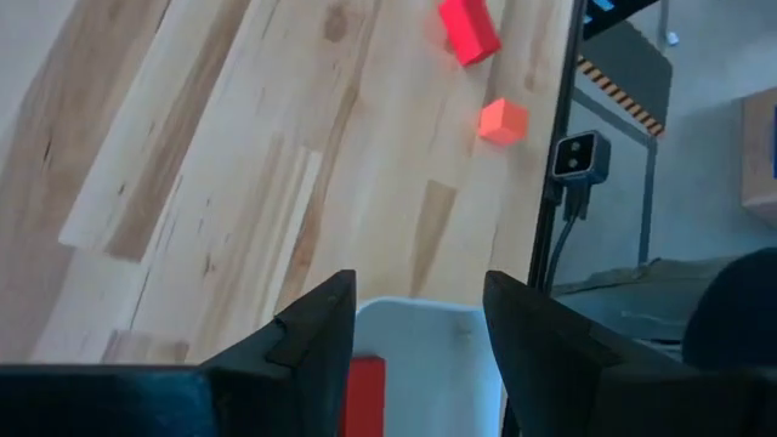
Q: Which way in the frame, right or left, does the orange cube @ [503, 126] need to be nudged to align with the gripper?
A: Left.
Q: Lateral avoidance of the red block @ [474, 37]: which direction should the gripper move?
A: Left.
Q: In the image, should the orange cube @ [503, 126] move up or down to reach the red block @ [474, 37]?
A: Up.
